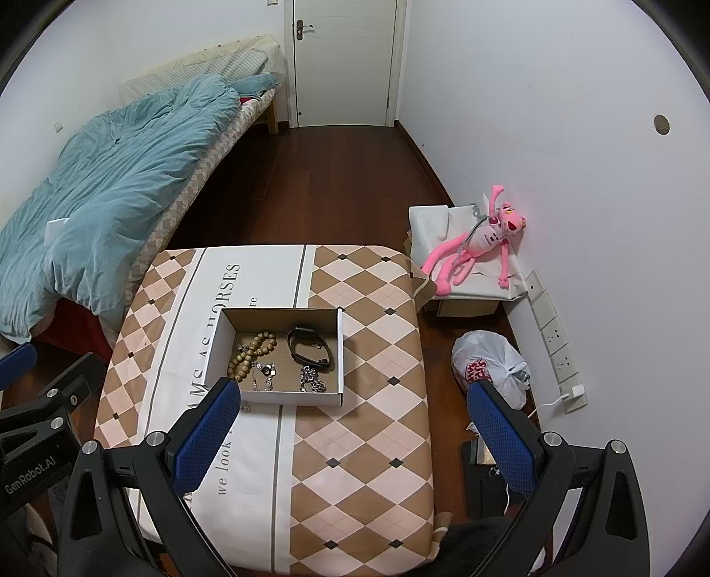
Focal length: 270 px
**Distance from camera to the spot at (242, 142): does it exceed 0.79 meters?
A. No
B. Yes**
B. Yes

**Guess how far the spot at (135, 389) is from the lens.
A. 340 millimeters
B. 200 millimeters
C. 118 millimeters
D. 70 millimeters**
A. 340 millimeters

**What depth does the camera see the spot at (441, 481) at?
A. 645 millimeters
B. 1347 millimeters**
A. 645 millimeters

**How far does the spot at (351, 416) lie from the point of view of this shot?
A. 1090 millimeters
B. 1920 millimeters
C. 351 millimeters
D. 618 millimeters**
C. 351 millimeters

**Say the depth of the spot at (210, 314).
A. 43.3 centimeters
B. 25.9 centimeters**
A. 43.3 centimeters

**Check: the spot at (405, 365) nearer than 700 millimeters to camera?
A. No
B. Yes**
B. Yes

